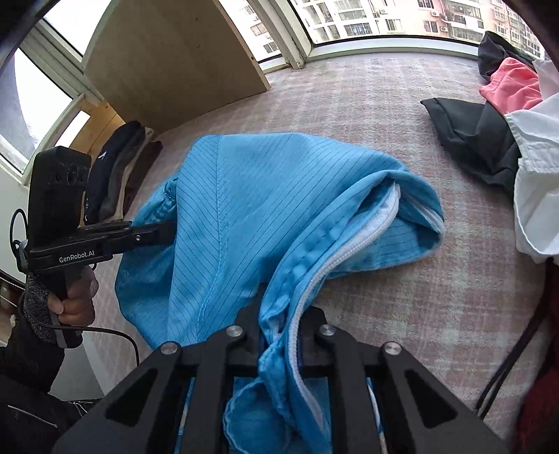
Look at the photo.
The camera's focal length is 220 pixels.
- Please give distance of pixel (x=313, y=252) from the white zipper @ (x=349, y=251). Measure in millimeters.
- About 17 mm
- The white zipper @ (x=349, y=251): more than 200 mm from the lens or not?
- No
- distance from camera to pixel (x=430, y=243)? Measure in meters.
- About 0.126 m
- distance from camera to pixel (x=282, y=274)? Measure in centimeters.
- About 9.8 cm
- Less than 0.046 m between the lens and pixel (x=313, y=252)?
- No
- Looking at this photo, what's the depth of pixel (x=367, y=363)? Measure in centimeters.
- About 6.5 cm
